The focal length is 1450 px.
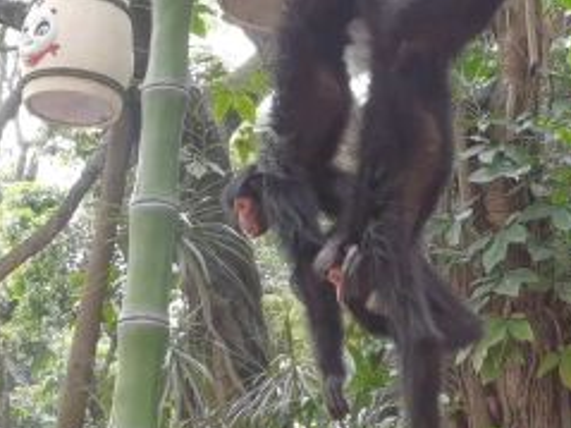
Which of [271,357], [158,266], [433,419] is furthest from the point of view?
[271,357]

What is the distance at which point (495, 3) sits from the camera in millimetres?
2575

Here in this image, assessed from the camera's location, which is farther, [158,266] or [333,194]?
[158,266]

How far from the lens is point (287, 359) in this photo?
5.81 meters

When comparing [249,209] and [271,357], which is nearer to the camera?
[249,209]

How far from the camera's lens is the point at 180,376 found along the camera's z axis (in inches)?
238

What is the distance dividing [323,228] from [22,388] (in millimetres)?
17489

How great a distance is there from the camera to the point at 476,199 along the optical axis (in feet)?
14.6

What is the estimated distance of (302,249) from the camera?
9.30 ft

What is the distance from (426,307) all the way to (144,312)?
1.02 m

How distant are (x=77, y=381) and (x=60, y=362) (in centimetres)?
761

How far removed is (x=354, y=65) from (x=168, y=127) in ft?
2.42

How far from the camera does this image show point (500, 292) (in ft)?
13.5

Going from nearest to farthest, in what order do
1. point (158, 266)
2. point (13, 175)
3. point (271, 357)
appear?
point (158, 266)
point (271, 357)
point (13, 175)

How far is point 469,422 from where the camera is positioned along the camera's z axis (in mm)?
4482

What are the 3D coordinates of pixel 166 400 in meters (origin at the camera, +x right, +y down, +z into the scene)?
(-0.50, 0.78, 6.09)

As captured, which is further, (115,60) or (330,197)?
(115,60)

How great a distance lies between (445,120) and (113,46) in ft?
4.27

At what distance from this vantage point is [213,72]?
5.41 meters

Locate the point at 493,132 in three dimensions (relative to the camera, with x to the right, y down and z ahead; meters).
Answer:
(0.64, -0.25, 4.47)

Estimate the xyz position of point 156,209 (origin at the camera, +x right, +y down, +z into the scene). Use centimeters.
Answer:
(-30, -1, 337)

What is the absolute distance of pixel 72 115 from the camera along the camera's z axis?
3.81 m

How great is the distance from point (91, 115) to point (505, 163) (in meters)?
1.21
